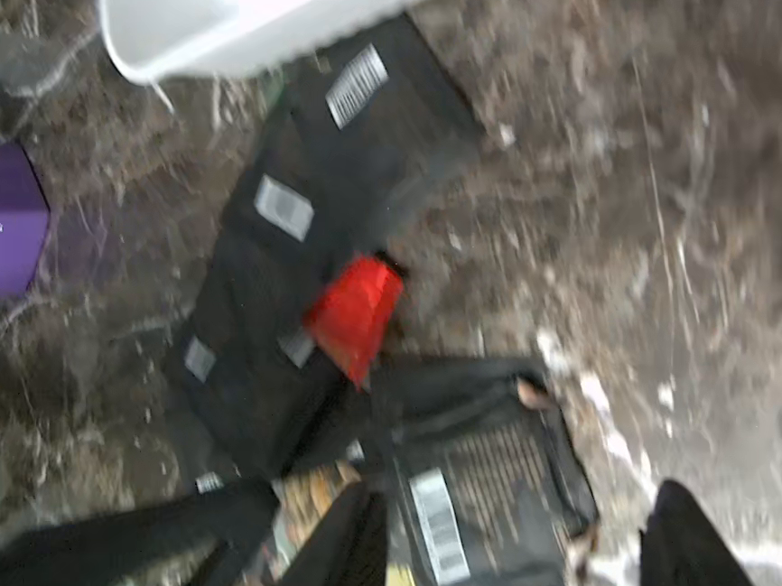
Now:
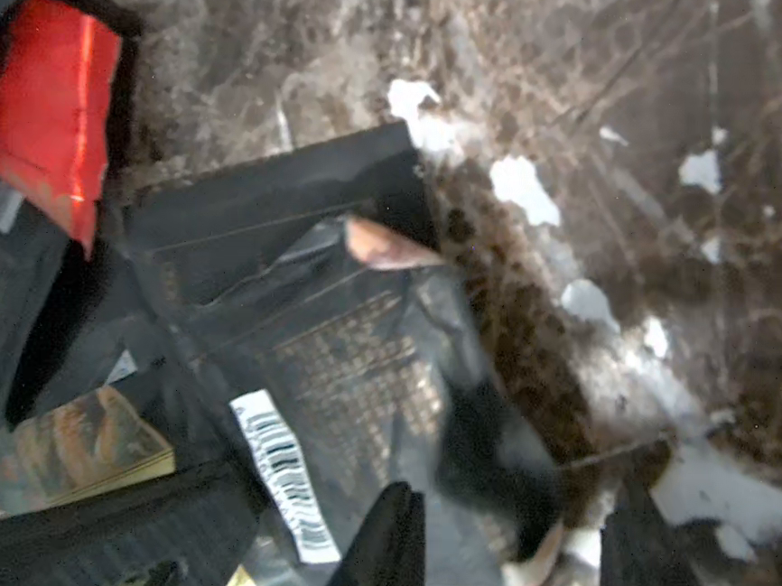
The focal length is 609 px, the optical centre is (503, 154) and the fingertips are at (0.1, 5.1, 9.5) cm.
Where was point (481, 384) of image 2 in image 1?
[566, 465]
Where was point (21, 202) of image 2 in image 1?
[312, 350]
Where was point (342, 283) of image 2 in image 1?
[502, 414]
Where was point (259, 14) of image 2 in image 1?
[477, 287]
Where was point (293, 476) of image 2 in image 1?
[443, 530]
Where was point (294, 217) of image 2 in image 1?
[488, 388]
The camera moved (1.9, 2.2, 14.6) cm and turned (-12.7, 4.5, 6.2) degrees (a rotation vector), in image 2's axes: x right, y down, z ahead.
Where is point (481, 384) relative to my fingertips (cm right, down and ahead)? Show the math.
Match in image 1: (566, 465)
Lens distortion: small, but non-square pixels can throw off triangulation
Estimated depth ≈ 9.6 cm
Right of the camera ≈ -0.3 cm
Down from the camera ≈ 3.4 cm
Offset = (right, down, depth) − fingertips = (-0.3, 3.4, 9.6) − (0.1, 5.1, 9.5) = (-0.4, -1.7, 0.1) cm
Is that point where the fingertips would close? maybe
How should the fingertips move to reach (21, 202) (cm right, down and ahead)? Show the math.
Match in image 1: (312, 350)
Lens distortion: small
Corrected for the turn = (312, 350) rotated by (12.7, -4.5, -6.2) degrees = (284, 233)
Shift in x = 284 − 21 = 263 px
Pixels from centre = 284 − 503 = -219 px
Depth = (focal length × move right − pixels from centre × move ahead) ÷ shift = (609 × 1.9 − (-219) × 14.6) ÷ 263 = (1157.1 − (-3197.4)) ÷ 263 = 4354.5 ÷ 263 = 16.6 cm
Right of the camera = (x − centre x) × depth ÷ focal length = (21 − 503) × 16.6 ÷ 609 = -13.1 cm
Down from the camera = (y − centre y) × depth ÷ focal length = (202 − 154) × 16.6 ÷ 609 = 1.3 cm
Offset = (right, down, depth) − fingertips = (-13.1, 1.3, 16.6) − (0.1, 5.1, 9.5) = (-13.2, -3.8, 7.1) cm
Is that point where the fingertips would close? no
